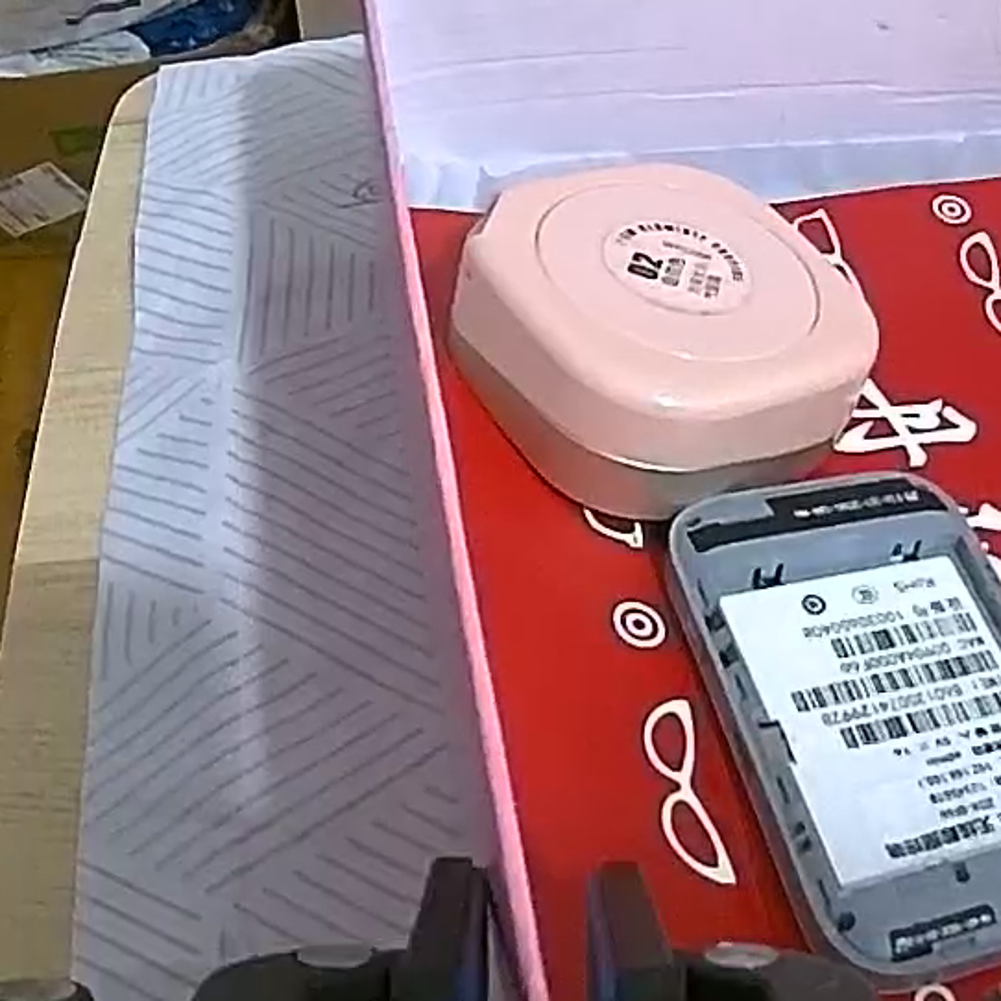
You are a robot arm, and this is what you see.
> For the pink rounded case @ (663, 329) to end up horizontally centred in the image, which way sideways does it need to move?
left
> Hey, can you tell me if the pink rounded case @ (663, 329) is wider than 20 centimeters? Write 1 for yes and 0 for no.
0
